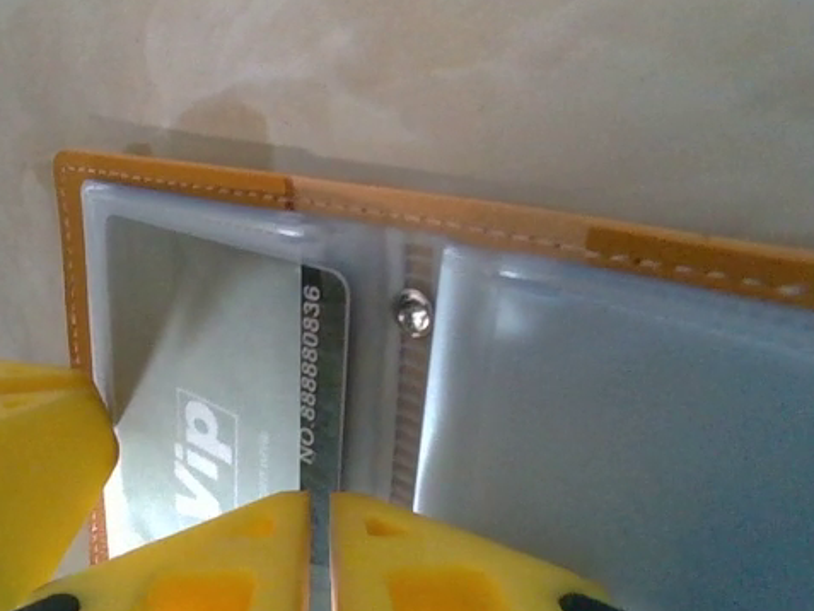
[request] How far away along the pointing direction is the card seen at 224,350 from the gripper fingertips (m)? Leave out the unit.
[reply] 0.022
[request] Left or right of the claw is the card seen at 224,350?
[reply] left
